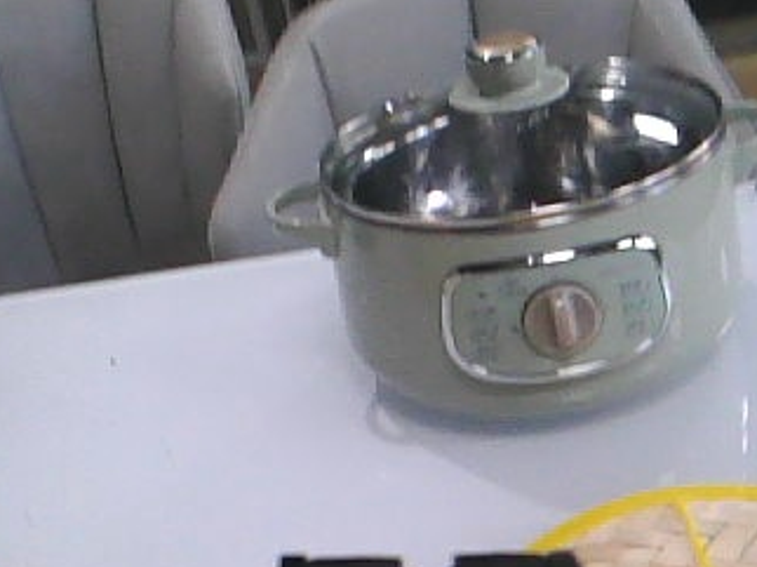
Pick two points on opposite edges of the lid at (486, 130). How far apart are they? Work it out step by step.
True size ≈ 23.2 cm
Opposite edges: (329, 147), (719, 106)
Size in pixels = √((719 − 329)² + (147 − 106)²) = 392 px
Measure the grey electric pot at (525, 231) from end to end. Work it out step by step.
True size ≈ 24.6 cm
Opposite edges: (319, 173), (733, 290)
Size in pixels = √((733 − 319)² + (290 − 173)²) = 430 px
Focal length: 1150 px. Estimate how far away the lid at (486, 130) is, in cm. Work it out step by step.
Distance = focal length × true size / size in pixels = 1150 × 23.2 / 392 = 68.1 cm
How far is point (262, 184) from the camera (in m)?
1.000
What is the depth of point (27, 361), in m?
0.847
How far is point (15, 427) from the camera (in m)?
0.770
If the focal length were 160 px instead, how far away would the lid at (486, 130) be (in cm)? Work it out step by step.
Distance = focal length × true size / size in pixels = 160 × 23.2 / 392 = 9.5 cm
